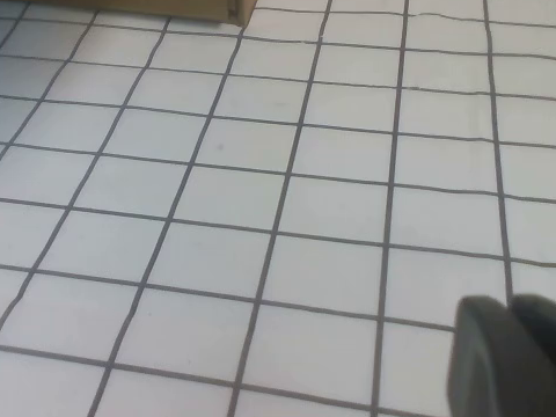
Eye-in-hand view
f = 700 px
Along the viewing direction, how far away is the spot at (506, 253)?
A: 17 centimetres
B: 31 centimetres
B
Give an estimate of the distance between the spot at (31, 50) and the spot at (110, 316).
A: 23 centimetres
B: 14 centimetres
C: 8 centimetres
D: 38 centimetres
A
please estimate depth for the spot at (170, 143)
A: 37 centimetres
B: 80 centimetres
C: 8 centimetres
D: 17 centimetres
A
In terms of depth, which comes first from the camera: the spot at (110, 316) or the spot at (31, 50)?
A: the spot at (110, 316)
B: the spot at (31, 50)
A
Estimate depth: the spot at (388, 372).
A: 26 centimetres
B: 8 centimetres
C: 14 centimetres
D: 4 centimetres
A
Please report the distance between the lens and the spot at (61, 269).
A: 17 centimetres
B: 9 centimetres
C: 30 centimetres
C
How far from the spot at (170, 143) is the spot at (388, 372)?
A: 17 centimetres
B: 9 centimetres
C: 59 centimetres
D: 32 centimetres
A
